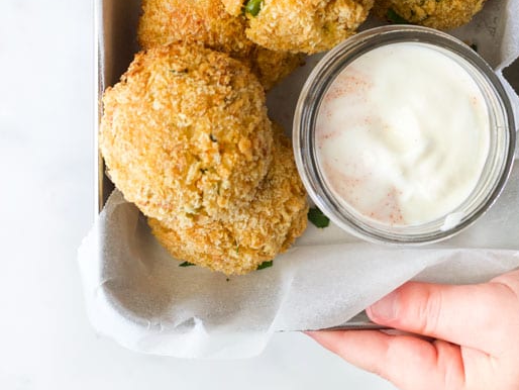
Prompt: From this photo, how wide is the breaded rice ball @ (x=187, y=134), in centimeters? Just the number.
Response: 6.3

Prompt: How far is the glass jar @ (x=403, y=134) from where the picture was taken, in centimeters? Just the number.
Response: 52.2

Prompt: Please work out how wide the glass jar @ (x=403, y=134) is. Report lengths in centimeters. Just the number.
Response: 8.2

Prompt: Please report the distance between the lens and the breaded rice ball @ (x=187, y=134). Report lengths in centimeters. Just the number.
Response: 50.4

